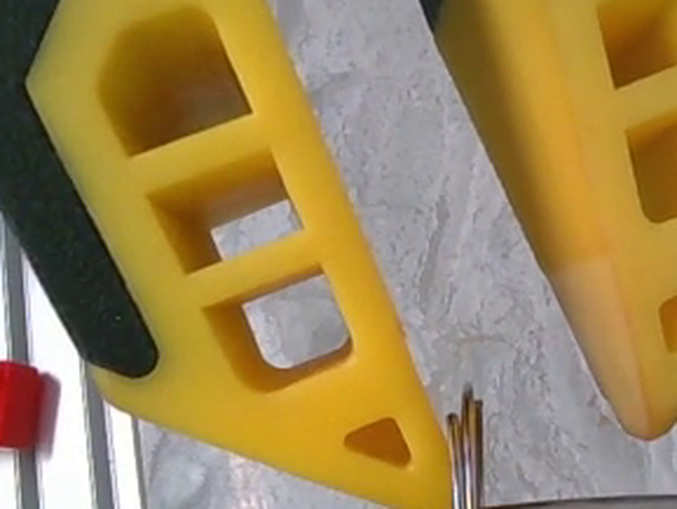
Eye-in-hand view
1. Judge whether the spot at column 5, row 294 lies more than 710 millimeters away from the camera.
No
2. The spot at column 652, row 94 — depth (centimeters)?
8.0 centimeters
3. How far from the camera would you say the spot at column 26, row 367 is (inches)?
14.4 inches
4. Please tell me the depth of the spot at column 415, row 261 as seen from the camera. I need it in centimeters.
35.1 centimeters
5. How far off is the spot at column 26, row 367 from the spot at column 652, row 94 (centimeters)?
32.5 centimeters
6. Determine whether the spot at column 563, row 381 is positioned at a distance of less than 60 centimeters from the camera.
Yes
